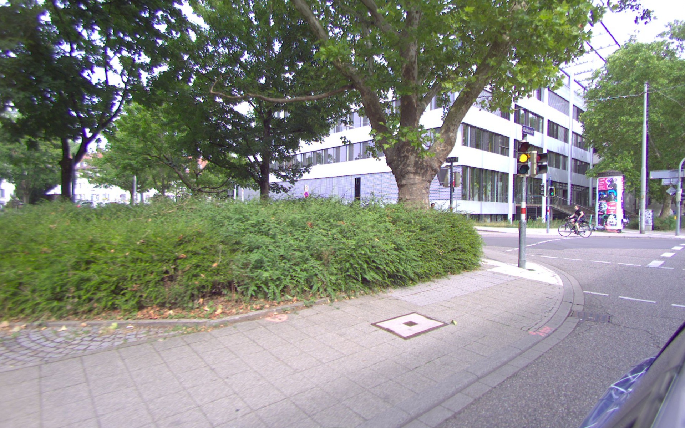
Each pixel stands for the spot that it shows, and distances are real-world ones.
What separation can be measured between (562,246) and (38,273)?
15289 mm

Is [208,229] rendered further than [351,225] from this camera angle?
No

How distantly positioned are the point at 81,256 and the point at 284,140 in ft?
57.2

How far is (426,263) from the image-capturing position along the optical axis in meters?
6.83

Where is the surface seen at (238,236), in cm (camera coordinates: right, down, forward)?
(-153, 39, 550)

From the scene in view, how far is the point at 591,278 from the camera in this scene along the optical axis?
7.86m

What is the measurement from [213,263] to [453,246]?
4941mm

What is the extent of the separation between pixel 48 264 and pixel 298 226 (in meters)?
3.51

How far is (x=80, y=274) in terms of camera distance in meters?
4.21

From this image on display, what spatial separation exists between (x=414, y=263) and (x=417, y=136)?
2.66 metres

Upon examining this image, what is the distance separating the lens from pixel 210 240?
16.6 feet

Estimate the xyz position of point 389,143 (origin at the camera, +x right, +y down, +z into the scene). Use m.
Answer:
(1.04, -1.29, 7.12)

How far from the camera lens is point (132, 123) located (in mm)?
21274

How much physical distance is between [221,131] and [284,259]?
42.5 feet

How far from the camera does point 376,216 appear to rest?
7.41 metres

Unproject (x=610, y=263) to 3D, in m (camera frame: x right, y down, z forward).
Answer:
(7.69, 1.44, 9.99)

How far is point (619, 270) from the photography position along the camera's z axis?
8.86 m

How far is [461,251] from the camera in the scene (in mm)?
7720

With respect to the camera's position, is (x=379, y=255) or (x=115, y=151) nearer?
(x=379, y=255)

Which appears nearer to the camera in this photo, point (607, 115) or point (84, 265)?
point (84, 265)

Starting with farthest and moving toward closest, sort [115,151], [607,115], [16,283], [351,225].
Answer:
1. [607,115]
2. [115,151]
3. [351,225]
4. [16,283]

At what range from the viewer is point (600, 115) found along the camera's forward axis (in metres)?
30.3

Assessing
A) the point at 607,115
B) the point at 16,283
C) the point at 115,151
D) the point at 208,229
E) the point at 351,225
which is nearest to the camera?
the point at 16,283
